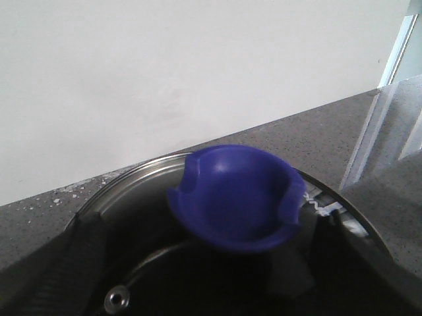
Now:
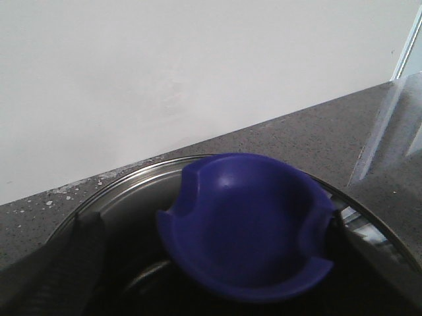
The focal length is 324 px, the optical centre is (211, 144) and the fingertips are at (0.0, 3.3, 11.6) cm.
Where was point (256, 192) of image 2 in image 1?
[245, 176]
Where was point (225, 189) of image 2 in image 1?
[220, 174]
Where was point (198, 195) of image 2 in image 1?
[198, 178]
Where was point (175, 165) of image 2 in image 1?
[176, 160]
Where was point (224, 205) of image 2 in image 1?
[219, 186]
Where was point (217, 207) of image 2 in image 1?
[213, 187]
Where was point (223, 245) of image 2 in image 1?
[217, 215]
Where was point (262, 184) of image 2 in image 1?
[249, 170]
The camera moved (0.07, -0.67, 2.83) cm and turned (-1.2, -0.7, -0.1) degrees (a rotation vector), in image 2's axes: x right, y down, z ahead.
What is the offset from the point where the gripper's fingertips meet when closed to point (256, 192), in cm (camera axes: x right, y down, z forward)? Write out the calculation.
In image 1: (245, 176)
Lens distortion: small
Without the rotation = (245, 176) rotated by (1.2, 0.7, 0.1) degrees = (249, 169)
Disparity in y = 169 - 192 = -23 px
Pixels from centre = 169 - 144 = 25 px
Depth = (focal length * move down - pixels from centre * move ahead) / disparity = (324 * (-0.67) - 25 * 2.83) / (-23) = (-217.08 - 70.75) / (-23) = -287.83 / (-23) = 12.5 cm
Right of the camera = (x - centre x) * depth / focal length = (256 - 211) * 12.5 / 324 = 1.7 cm
Down from the camera = (y - centre y) * depth / focal length = (192 - 144) * 12.5 / 324 = 1.9 cm
Offset = (right, down, depth) - fingertips = (1.7, 1.9, 12.5) - (0.0, 3.3, 11.6) = (1.7, -1.4, 0.9) cm
If I closed now, would that point be between the fingertips? maybe
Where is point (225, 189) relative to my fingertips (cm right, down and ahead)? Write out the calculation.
In image 1: (220, 174)
Lens distortion: small
Without the rotation = (220, 174) rotated by (1.2, 0.7, 0.1) degrees = (224, 167)
Disparity in y = 167 - 189 = -22 px
Pixels from centre = 167 - 144 = 23 px
Depth = (focal length * move down - pixels from centre * move ahead) / disparity = (324 * (-0.67) - 23 * 2.83) / (-22) = (-217.08 - 65.09) / (-22) = -282.17 / (-22) = 12.8 cm
Right of the camera = (x - centre x) * depth / focal length = (225 - 211) * 12.8 / 324 = 0.6 cm
Down from the camera = (y - centre y) * depth / focal length = (189 - 144) * 12.8 / 324 = 1.8 cm
Offset = (right, down, depth) - fingertips = (0.6, 1.8, 12.8) - (0.0, 3.3, 11.6) = (0.6, -1.5, 1.2) cm
If I closed now, would that point be between the fingertips? no
